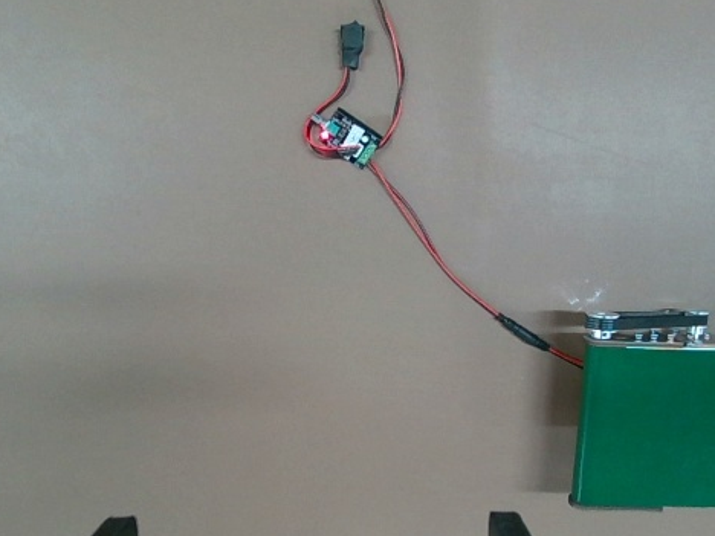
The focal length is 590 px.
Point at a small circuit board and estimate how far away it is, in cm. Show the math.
Pixel: (344, 130)
Edges: (326, 123), (374, 153)
Apparent size = sqrt((374 - 326)^2 + (153 - 123)^2) = 57 px
Actual size ≈ 5.1 cm
Depth = focal length * actual size / apparent size = 590 * 5.1 / 57 = 52.8 cm
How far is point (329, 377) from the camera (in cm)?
58.6
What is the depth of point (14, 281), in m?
0.566
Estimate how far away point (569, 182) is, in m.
0.554
